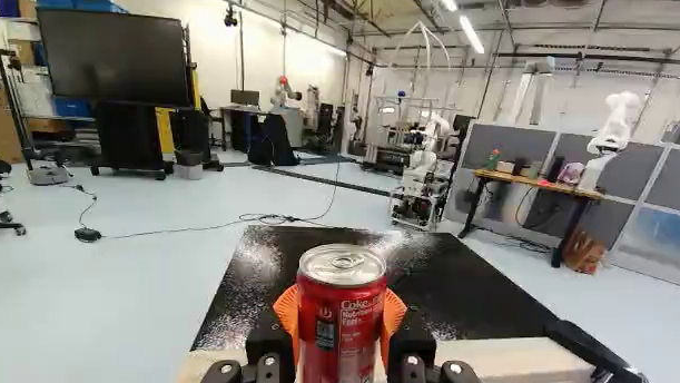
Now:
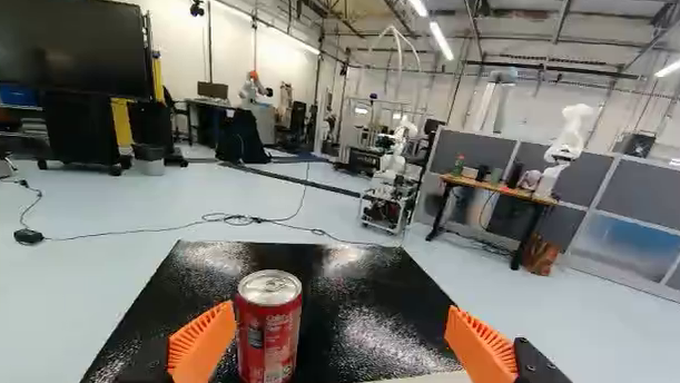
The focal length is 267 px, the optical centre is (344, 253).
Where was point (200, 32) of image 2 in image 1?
[233, 42]
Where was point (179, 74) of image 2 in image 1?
[214, 83]
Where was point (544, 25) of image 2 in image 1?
[582, 12]
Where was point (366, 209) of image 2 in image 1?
[396, 207]
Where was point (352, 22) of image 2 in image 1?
[378, 22]
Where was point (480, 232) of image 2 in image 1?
[516, 229]
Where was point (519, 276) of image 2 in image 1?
[562, 274]
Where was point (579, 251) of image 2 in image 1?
[626, 247]
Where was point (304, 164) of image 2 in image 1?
[332, 165]
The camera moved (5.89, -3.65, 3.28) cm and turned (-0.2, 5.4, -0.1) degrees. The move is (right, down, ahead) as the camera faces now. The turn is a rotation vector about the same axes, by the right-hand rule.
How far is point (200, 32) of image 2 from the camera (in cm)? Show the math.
In image 1: (233, 42)
Lens distortion: small
Corrected for the turn = (233, 42) rotated by (0.2, -5.4, 0.1) degrees = (202, 31)
Disparity in x = 202 − 200 = 2 px, too small to triangulate
Estimated depth ≈ 560.8 cm
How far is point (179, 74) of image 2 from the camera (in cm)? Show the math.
In image 1: (214, 83)
Lens distortion: small
Corrected for the turn = (214, 83) rotated by (0.2, -5.4, 0.1) degrees = (181, 72)
Disparity in x = 181 − 179 = 2 px, too small to triangulate
Estimated depth ≈ 568.0 cm
